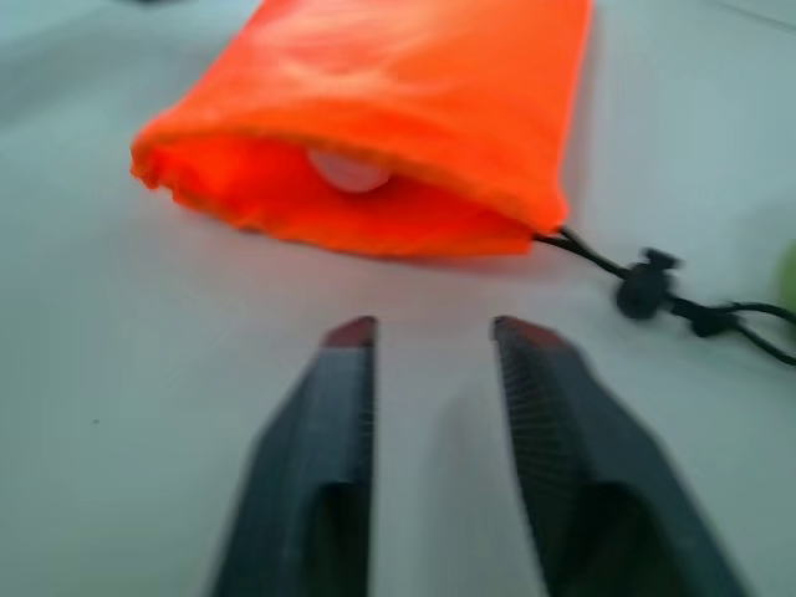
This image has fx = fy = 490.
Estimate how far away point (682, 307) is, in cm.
12.9
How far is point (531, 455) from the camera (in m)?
0.076
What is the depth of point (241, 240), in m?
0.156
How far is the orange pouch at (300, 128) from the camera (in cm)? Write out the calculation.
Actual size ≈ 13.2 cm
Edge pixels: (143, 128), (567, 128)
Size in pixels = 567 − 143 = 424 px
Depth = focal length × actual size ÷ size in pixels = 490 × 13.2 ÷ 424 = 15.3 cm
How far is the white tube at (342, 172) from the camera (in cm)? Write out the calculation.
Actual size ≈ 2.4 cm
Edge pixels: (311, 165), (382, 183)
Size in pixels = √((382 − 311)² + (183 − 165)²) = 73 px
Depth = focal length × actual size ÷ size in pixels = 490 × 2.4 ÷ 73 = 16.1 cm
